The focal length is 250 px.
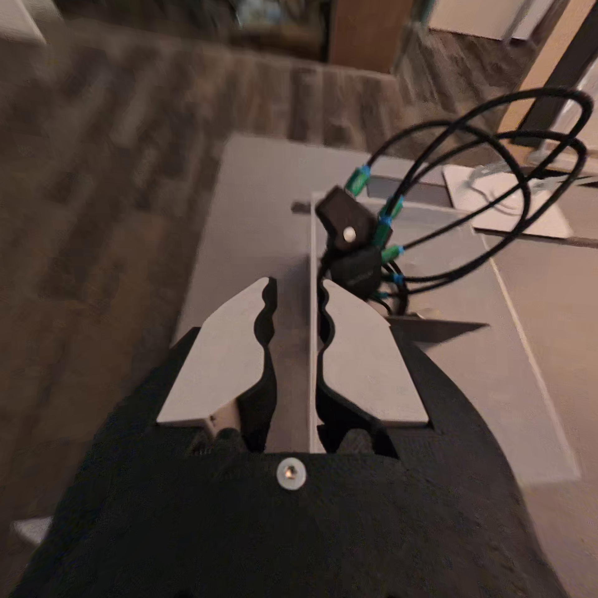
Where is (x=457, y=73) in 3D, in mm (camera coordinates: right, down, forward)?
(1523, -2163, 2408)

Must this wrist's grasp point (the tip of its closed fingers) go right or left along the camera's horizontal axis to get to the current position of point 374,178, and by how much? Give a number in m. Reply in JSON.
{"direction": "right", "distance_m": 0.146}

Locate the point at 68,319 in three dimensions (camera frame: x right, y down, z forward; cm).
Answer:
(-92.5, 8.1, 100.7)

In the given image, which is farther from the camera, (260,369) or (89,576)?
(260,369)

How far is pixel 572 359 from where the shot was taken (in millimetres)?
358

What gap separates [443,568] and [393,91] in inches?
112.08

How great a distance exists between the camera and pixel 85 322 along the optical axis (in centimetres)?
100.6

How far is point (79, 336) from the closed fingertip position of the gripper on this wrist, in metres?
1.209

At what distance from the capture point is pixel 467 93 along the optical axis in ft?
7.365

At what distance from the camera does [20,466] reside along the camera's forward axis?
0.794 metres

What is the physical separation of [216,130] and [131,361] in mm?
1486

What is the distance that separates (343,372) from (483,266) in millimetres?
311

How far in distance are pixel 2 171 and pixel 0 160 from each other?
9.0cm

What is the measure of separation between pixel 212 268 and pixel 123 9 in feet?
11.211

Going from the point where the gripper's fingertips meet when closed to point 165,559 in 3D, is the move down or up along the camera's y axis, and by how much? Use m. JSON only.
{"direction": "down", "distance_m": 0.049}

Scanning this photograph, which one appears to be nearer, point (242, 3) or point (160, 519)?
point (160, 519)

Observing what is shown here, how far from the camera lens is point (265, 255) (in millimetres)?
377

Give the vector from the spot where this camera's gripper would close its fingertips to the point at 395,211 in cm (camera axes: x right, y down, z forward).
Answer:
(11.5, -9.6, 15.3)

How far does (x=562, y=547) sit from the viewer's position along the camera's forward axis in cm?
25.7

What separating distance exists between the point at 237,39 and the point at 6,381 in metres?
2.882

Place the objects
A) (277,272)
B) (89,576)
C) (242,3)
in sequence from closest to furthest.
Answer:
(89,576)
(277,272)
(242,3)

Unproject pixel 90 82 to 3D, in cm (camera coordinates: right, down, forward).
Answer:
(-141.6, -147.5, 170.6)

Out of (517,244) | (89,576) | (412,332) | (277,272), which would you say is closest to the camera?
(89,576)

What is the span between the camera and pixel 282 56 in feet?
7.069

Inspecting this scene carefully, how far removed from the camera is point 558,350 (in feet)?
1.187

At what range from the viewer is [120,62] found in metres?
1.845

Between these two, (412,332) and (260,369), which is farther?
(412,332)
